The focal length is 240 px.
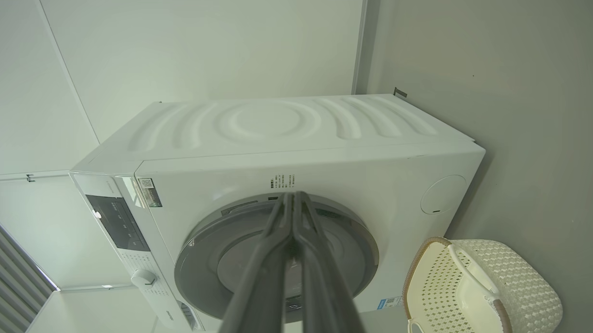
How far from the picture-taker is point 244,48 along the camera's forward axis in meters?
0.780

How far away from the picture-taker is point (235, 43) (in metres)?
0.771

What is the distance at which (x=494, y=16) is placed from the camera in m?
0.367

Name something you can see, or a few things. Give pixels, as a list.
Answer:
- control panel (115, 222)

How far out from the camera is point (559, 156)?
11.66 inches

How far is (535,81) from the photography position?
317 millimetres

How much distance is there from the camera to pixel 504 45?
1.171 feet
